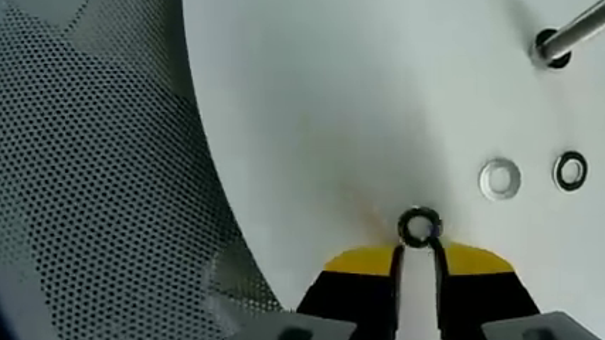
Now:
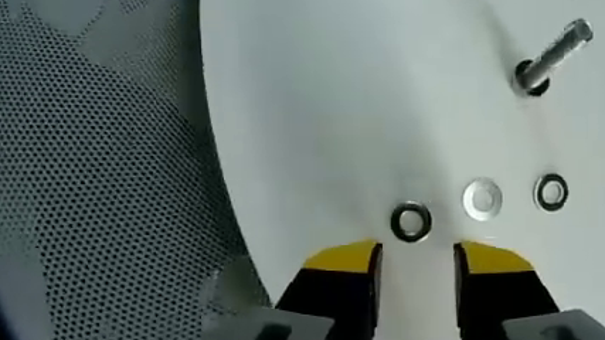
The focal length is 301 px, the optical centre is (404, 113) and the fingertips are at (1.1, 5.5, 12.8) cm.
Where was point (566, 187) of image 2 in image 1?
[585, 165]
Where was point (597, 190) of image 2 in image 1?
out of view
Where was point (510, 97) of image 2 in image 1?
[528, 69]
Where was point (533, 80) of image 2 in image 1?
[555, 51]
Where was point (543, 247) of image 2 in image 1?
[557, 230]
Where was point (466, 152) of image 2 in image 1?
[481, 130]
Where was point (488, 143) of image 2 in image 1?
[505, 120]
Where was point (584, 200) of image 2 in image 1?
[602, 179]
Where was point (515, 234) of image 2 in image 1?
[531, 217]
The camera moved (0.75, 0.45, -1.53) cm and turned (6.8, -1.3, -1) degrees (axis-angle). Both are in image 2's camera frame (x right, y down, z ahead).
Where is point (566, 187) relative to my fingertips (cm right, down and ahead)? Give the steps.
Same point in image 1: (585, 165)
Lens distortion: too large to triangulate
Depth ≈ 13.8 cm
Right of the camera ≈ 8.4 cm
Down from the camera ≈ 3.9 cm
From the fingertips = (right, down, depth) − fingertips = (8.4, 3.9, 13.8) − (1.1, 5.5, 12.8) = (7.3, -1.6, 1.0) cm
Between the fingers? no
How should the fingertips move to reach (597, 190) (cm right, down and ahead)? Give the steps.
Same point in image 1: out of view, so can't triangulate
Depth ≈ 13.8 cm
Right of the camera ≈ 10.6 cm
Down from the camera ≈ 4.2 cm
From the fingertips = (right, down, depth) − fingertips = (10.6, 4.2, 13.8) − (1.1, 5.5, 12.8) = (9.5, -1.3, 1.0) cm
Between the fingers? no
